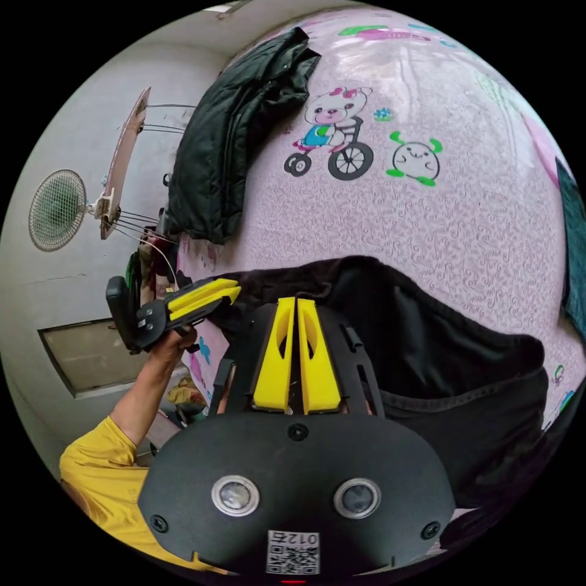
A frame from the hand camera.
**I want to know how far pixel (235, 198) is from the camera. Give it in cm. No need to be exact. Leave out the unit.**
25

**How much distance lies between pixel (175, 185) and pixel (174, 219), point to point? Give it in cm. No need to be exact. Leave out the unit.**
9

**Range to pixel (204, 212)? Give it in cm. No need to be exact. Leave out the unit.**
25

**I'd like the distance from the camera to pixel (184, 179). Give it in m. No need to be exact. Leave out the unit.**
0.25

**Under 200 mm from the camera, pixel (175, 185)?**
Nope

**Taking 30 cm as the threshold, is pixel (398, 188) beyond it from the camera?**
Nope

